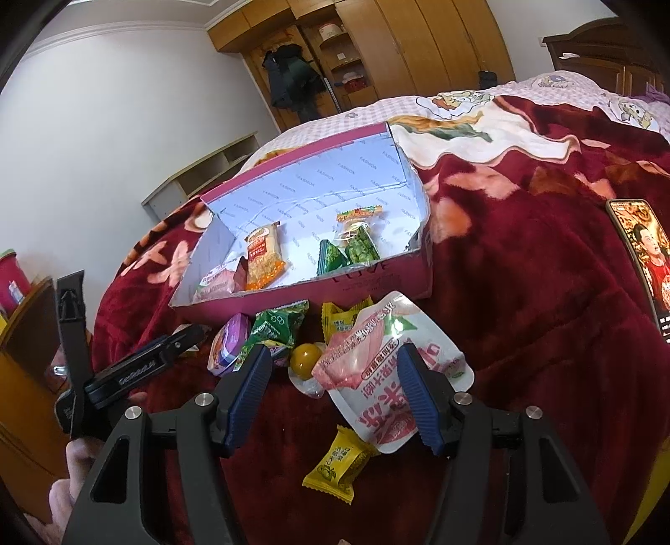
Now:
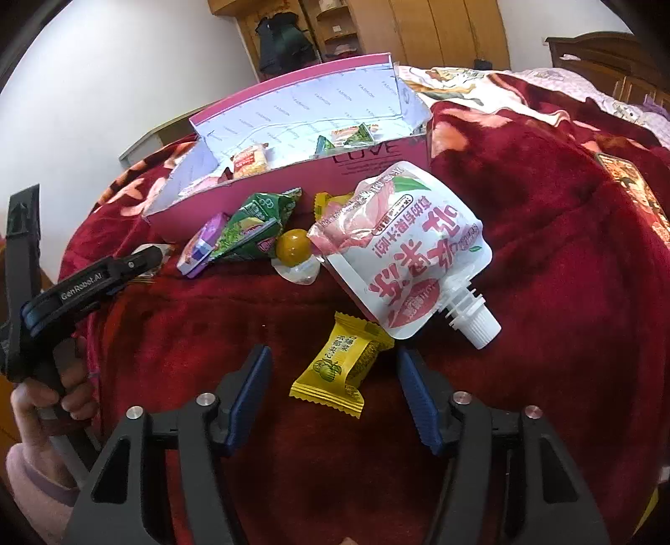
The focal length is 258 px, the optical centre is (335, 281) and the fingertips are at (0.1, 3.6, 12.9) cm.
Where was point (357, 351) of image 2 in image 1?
[349, 460]
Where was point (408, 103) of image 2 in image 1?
[409, 177]
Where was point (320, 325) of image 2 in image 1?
[326, 433]
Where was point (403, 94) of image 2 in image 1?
[405, 165]
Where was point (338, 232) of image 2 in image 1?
[335, 373]
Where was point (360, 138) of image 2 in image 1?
[360, 244]
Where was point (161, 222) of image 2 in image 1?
[186, 313]
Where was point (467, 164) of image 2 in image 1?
[468, 254]
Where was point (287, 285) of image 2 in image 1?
[301, 397]
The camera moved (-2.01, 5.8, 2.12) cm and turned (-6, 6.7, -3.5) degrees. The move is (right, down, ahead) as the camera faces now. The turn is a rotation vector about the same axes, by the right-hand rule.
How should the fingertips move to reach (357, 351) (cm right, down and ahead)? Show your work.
In image 1: (349, 460)
Lens distortion: too large to triangulate
Estimated depth ≈ 10.6 cm
Right of the camera = (x - centre x) · depth / focal length = (357 - 335) · 10.6 / 258 = 0.9 cm
Down from the camera = (y - centre y) · depth / focal length = (351 - 281) · 10.6 / 258 = 2.9 cm
From the fingertips = (right, down, depth) - fingertips = (0.9, 2.9, 10.6) - (0.1, 3.6, 12.9) = (0.8, -0.7, -2.3) cm
Is that point where the fingertips would close? maybe
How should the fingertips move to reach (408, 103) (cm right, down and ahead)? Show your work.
In image 1: (409, 177)
Lens distortion: too large to triangulate
Estimated depth ≈ 21.4 cm
Right of the camera ≈ 7.5 cm
Down from the camera ≈ -18.5 cm
From the fingertips = (right, down, depth) - fingertips = (7.5, -18.5, 21.4) - (0.1, 3.6, 12.9) = (7.4, -22.1, 8.5) cm
Is that point where the fingertips would close? no
